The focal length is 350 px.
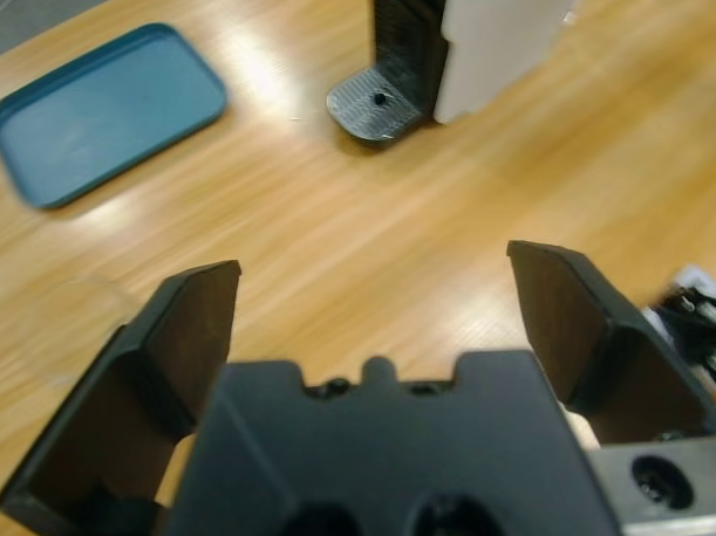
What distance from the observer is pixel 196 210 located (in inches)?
14.14

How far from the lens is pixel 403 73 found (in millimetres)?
356

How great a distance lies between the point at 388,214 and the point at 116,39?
1.251ft

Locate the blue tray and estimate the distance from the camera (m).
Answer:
[104,105], 0.402 m

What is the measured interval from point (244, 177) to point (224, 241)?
7.4cm

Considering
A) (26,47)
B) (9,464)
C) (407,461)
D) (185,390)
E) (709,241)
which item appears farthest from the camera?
(26,47)

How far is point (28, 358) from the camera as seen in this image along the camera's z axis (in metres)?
0.307

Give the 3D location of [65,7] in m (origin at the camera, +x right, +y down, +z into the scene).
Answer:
(-1.298, -1.155, 1.570)

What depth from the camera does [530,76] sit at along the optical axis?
42.5 cm

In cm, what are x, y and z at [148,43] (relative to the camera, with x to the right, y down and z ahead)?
(-25.0, -26.8, 43.4)

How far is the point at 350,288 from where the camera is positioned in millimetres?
331

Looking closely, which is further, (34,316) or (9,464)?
(34,316)

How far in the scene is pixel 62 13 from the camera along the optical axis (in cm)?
155.8

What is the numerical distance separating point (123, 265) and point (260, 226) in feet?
0.434

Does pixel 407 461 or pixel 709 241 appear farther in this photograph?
pixel 709 241

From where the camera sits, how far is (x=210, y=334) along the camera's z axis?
10.1cm

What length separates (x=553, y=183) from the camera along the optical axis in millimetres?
372

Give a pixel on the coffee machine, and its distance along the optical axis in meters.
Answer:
(479,42), 0.317 meters

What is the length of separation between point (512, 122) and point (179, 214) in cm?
37.5

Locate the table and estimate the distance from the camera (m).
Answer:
(375, 229), 0.352 m
